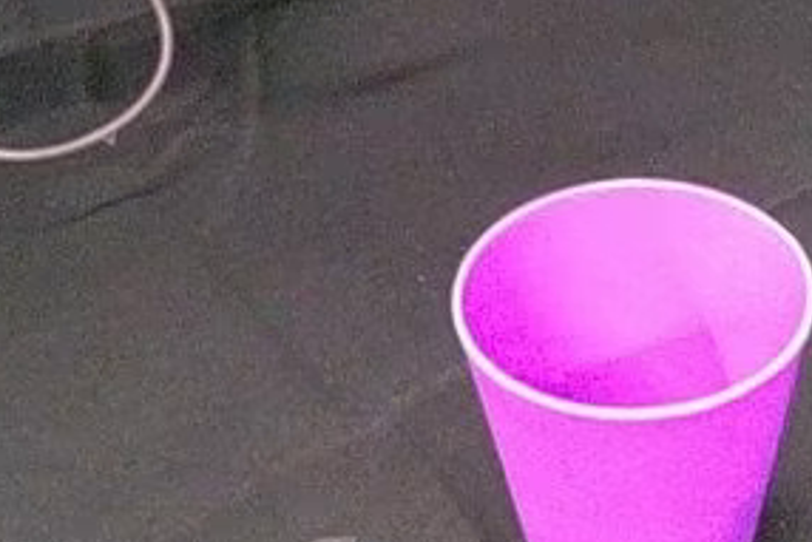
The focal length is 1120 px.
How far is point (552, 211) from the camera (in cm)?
22.1
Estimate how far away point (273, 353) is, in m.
0.313
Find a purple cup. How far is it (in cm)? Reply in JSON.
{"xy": [634, 313], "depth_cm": 23.7}
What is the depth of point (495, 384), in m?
0.183
